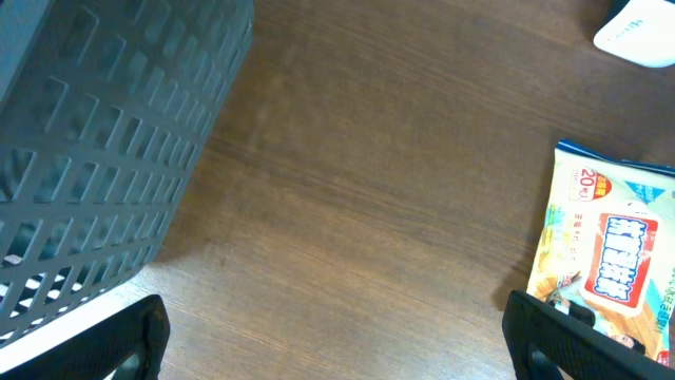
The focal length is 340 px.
Input: Would the gripper have to move left or right to meet the packet?
Output: right
Input: Give me the range from the camera to the packet. Report lengths in mm. Just the number.
Output: 355
